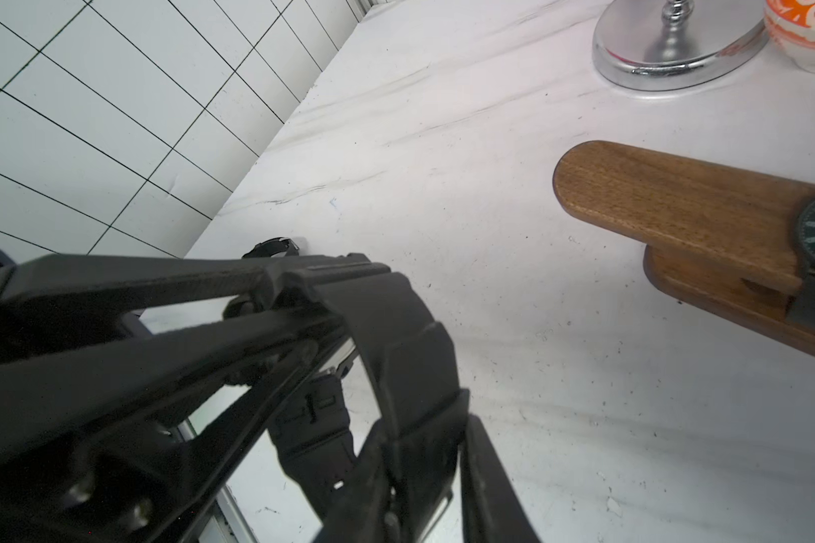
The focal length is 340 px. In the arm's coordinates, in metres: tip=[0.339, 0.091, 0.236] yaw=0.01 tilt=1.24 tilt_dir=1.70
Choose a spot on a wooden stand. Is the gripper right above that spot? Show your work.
Wooden stand: pixel (710, 215)
Spot straight below the gripper: (429, 434)
Error right in the image ≈ 0.173 m
Error up in the image ≈ 0.158 m
Image right, in the arm's axes = (cos(yaw), sin(yaw)) = (cos(0.01), sin(0.01)) = (1.000, 0.010)
Image up, in the arm's axes = (-sin(yaw), cos(yaw)) = (-0.010, 1.000)
Move = error right × image right + error up × image up = 0.173 × (1.000, 0.010) + 0.158 × (-0.010, 1.000) = (0.171, 0.160) m
Goal = tip + move = (0.339, 0.091) + (0.171, 0.160) = (0.510, 0.251) m
Length of the move = √(0.171² + 0.160²) = 0.234 m
Lined up (within 0.02 m)? 0.234 ≥ 0.02, so no
